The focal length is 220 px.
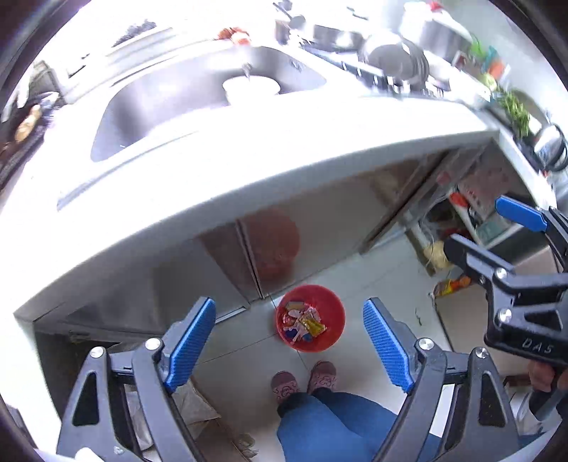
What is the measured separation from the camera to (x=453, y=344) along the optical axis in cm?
73.8

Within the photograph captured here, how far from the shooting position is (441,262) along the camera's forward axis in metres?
0.813

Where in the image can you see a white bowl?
(250,89)

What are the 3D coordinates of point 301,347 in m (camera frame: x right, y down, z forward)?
(0.041, 0.339, 0.622)

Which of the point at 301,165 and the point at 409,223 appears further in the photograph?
the point at 409,223

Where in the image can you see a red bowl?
[310,318]

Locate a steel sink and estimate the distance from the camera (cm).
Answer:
(170, 103), 41.8 cm

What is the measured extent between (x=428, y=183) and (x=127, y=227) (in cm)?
62.1

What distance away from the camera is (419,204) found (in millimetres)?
722

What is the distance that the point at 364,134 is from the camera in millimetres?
184

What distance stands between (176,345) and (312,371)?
0.813 m

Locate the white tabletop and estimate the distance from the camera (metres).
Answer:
(249, 171), 0.158 metres

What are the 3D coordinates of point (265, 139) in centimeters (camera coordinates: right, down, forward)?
(-1.9, -8.3, 16.8)

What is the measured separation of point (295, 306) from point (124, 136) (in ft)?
2.443

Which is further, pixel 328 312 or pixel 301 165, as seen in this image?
pixel 328 312

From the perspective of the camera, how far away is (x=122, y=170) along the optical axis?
14.8cm

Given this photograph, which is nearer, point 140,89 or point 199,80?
point 140,89

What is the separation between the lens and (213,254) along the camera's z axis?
0.309 metres

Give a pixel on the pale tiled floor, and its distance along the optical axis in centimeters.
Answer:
(355, 284), 88.9 centimeters

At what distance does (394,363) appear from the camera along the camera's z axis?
0.224ft

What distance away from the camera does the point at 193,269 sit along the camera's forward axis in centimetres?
31.6

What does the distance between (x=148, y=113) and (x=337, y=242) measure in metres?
0.626
